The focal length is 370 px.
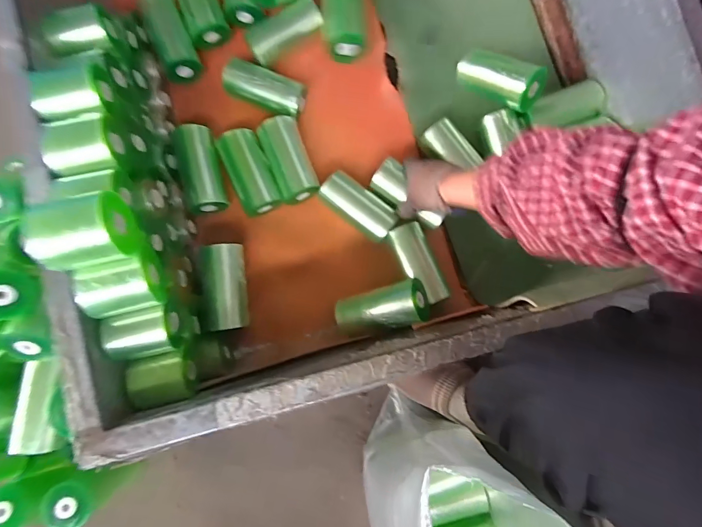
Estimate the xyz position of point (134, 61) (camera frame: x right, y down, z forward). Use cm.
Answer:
(-31.7, -29.6, 54.5)

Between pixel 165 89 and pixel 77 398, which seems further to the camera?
pixel 165 89

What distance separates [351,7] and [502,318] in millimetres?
553

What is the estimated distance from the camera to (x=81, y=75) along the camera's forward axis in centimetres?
40.8

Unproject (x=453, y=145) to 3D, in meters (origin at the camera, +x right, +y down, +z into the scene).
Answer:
(0.158, -0.180, 0.563)

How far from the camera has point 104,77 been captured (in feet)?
1.405

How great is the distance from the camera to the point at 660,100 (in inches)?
19.22

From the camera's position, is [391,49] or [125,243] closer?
[125,243]

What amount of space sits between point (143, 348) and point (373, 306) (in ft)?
0.941

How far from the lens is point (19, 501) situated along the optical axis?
17.70 inches

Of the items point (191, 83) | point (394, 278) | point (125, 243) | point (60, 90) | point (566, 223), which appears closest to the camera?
point (566, 223)

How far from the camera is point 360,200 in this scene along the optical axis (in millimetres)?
560

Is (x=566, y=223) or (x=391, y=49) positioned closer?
(x=566, y=223)

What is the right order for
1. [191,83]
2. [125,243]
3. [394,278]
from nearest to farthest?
[125,243] → [394,278] → [191,83]

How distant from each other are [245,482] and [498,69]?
2.385 ft

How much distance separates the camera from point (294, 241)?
58.6 cm

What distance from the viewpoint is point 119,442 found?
0.377 meters

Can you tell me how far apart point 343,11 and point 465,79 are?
230 mm

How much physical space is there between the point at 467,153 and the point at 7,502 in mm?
749

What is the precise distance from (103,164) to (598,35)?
706mm

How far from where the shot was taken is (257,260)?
0.582 m

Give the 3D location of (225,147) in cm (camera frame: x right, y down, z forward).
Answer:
(-18.7, -17.3, 55.1)

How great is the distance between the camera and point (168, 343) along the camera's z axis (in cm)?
42.1
